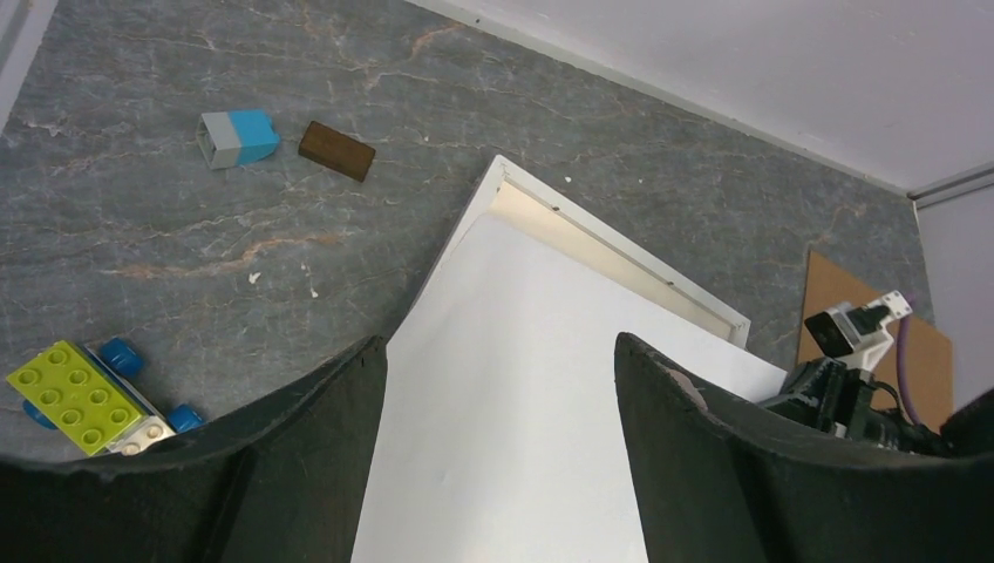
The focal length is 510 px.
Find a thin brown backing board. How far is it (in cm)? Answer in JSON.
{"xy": [833, 284], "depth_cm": 68.2}
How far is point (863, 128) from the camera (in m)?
0.695
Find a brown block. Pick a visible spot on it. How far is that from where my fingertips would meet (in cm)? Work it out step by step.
Where the fingertips would meet: at (498, 346), depth ≈ 14.9 cm
Brown block: at (333, 149), depth ≈ 44.1 cm
Forward = object depth − fingertip depth = 44.1 − 14.9 = 29.2 cm
Right of the fingertips ≈ -14.8 cm
Down from the fingertips ≈ -13.5 cm
Straight-line distance = √(forward² + right² + down²) = √(29.2² + (-14.8)² + (-13.5)²) = 35.4 cm
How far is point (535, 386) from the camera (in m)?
0.412
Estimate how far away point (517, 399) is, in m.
0.406
